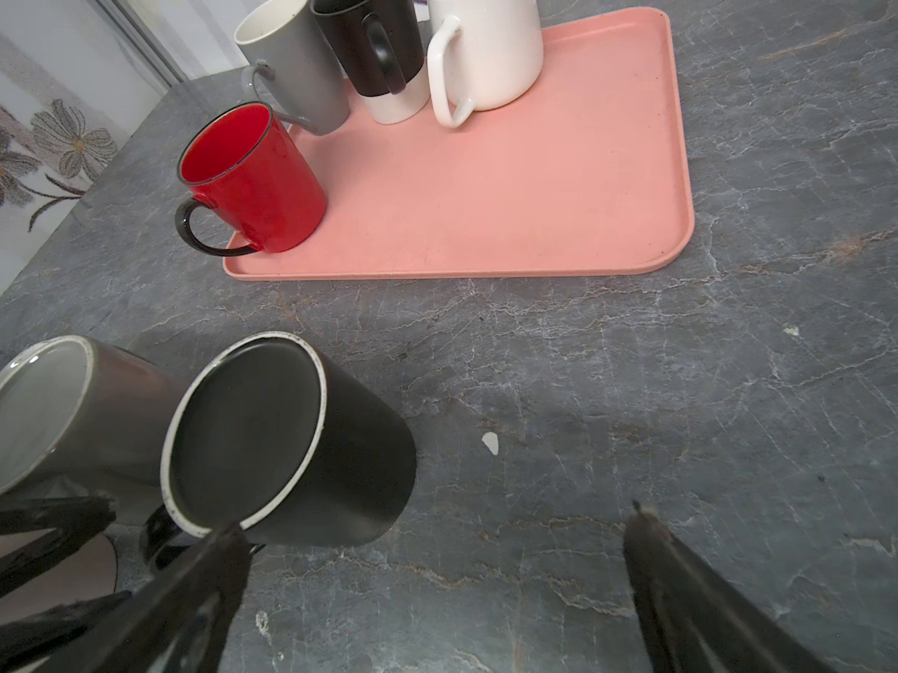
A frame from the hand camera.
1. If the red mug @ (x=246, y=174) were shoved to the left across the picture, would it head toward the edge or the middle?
the edge
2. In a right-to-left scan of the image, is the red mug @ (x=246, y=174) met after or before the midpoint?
after
